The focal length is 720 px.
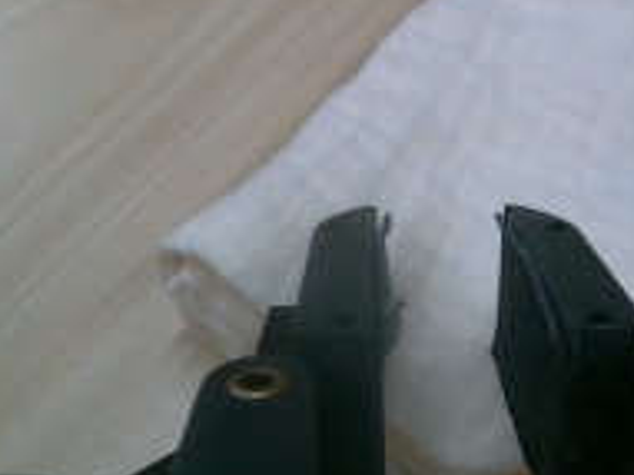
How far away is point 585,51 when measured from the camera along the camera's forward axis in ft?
0.548

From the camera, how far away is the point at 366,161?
5.39 inches

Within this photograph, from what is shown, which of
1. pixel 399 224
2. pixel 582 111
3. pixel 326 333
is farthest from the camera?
pixel 582 111

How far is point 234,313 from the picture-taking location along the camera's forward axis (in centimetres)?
12.1

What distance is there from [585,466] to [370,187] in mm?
71

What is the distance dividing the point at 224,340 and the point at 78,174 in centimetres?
5.6

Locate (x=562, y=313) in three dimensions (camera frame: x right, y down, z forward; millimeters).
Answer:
(26, 8, 73)

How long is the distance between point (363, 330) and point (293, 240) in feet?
0.167

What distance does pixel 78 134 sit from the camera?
0.160m

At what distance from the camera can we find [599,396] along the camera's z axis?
0.232 ft

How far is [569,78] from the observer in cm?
16.1

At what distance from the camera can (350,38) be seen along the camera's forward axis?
0.589 ft

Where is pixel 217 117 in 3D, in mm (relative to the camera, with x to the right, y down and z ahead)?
(-22, -27, 164)

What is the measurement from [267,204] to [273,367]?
0.060 m

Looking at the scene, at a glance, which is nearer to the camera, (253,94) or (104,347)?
(104,347)

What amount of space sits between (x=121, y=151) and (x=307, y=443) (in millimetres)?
111

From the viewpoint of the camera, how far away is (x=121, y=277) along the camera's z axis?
14.2cm

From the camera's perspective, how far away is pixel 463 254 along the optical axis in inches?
4.69

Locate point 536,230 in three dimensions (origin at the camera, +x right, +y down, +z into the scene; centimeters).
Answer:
(2.7, -0.1, 8.8)

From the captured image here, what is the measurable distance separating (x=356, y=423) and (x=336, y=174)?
0.069 m

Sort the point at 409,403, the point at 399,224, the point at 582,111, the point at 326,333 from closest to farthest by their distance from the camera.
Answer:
1. the point at 326,333
2. the point at 409,403
3. the point at 399,224
4. the point at 582,111

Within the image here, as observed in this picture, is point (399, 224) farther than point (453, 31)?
No

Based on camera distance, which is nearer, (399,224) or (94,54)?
(399,224)
